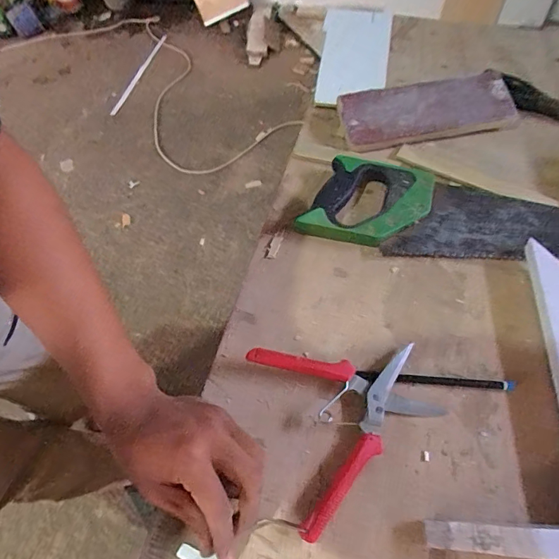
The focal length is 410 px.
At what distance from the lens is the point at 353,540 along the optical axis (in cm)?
32.6

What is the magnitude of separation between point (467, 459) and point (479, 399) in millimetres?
54

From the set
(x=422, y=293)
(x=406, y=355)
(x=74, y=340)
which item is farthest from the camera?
(x=422, y=293)

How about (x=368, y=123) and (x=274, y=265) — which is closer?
(x=274, y=265)

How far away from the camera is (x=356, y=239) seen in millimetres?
458

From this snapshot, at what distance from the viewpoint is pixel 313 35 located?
1896 millimetres

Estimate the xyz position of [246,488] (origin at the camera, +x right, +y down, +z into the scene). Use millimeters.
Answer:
(-25, 159, 311)

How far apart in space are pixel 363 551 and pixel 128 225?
53.16 inches

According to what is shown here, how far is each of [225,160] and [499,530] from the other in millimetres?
1509

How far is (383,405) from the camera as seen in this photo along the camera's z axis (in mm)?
369

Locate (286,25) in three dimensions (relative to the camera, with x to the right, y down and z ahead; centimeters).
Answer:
(3.6, -126.7, 204.4)

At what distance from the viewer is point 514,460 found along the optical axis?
0.349m

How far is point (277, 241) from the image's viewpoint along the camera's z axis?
47.0cm

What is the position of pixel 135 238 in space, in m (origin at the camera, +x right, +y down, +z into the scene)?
(-0.505, -0.145, 1.438)

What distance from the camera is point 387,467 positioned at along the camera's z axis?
351 millimetres

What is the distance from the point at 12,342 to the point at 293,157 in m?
0.431

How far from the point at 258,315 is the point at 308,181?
0.623 feet

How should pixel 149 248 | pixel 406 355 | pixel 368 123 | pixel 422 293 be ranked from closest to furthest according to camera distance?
pixel 406 355
pixel 422 293
pixel 368 123
pixel 149 248

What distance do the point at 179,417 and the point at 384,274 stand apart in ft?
0.827

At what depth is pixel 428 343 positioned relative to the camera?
0.401 m

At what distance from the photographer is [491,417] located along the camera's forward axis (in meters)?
0.366

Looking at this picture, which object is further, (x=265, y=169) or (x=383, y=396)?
(x=265, y=169)

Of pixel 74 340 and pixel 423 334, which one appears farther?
pixel 423 334
